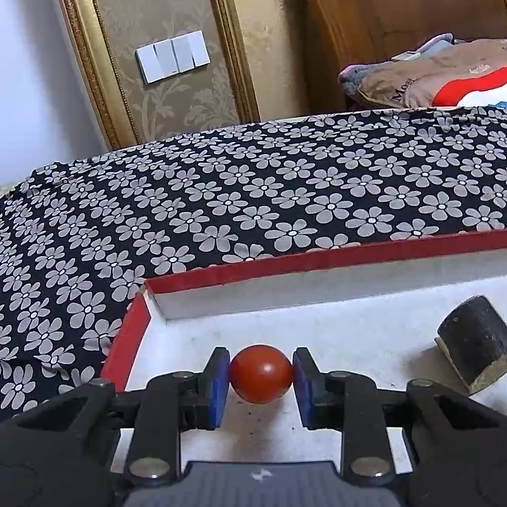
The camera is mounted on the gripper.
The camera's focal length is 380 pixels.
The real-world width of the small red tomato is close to 1 inch.
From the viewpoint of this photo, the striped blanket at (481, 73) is 36 inches away.
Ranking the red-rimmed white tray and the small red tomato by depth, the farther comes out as the red-rimmed white tray.
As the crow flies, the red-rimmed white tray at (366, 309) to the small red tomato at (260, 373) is 4 inches.
